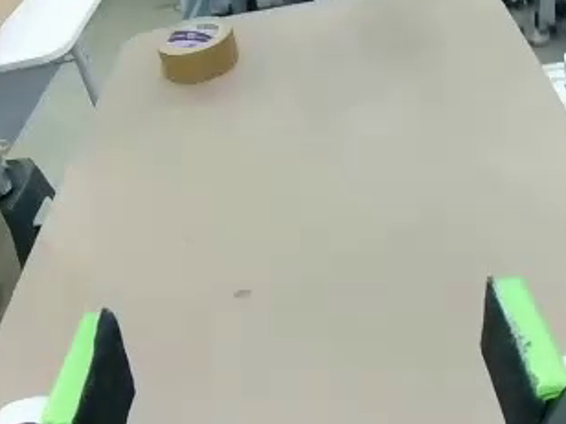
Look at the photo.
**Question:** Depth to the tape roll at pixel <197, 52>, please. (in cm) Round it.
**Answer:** 89

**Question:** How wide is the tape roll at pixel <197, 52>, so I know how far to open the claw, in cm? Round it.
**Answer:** 10

